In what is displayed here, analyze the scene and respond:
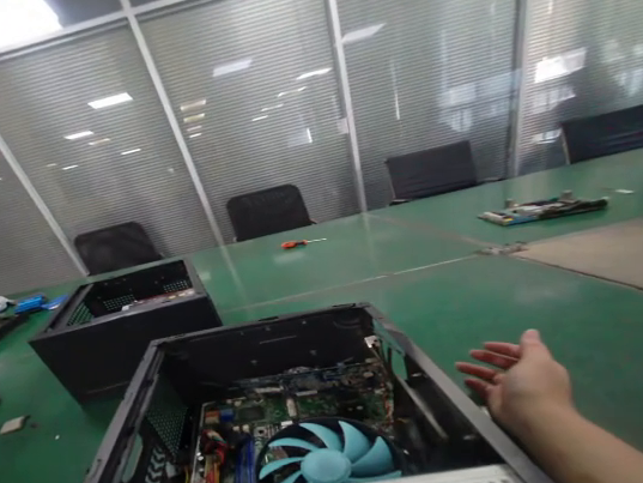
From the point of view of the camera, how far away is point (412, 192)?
7.903ft

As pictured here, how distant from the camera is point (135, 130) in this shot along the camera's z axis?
25.818 feet

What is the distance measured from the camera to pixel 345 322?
45.7 cm

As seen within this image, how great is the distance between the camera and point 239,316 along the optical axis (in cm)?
82.3

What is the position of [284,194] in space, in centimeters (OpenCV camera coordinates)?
(-26.1, -38.8, 262.2)

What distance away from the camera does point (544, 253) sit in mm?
930

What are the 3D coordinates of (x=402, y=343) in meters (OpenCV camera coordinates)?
(0.074, 0.123, 0.349)

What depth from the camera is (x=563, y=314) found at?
63.6 cm

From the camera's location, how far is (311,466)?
26.0 centimetres

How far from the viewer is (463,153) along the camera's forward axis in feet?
8.391

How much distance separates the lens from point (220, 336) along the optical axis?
1.396 feet

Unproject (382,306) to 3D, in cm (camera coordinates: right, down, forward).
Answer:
(11.6, 16.9, 75.5)
